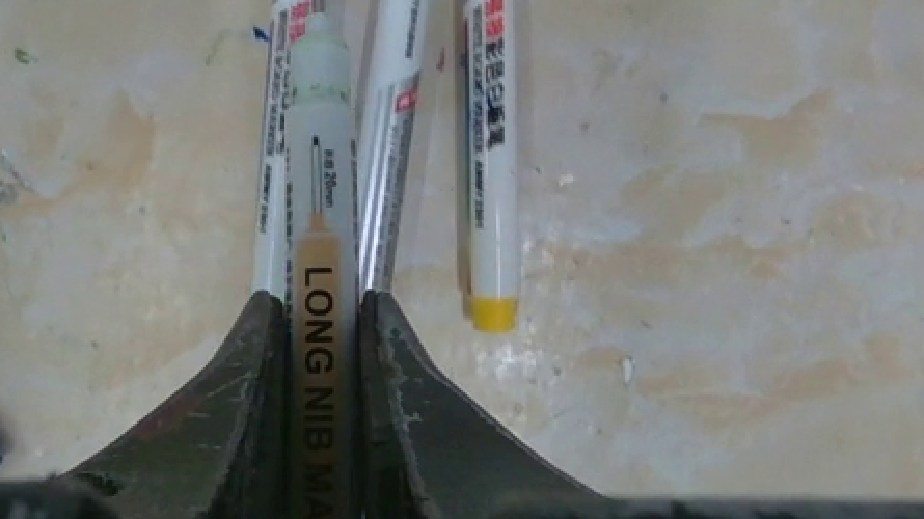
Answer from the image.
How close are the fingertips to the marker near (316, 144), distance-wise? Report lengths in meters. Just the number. 0.029
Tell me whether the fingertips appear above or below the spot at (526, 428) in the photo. above
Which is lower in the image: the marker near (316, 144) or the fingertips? the fingertips
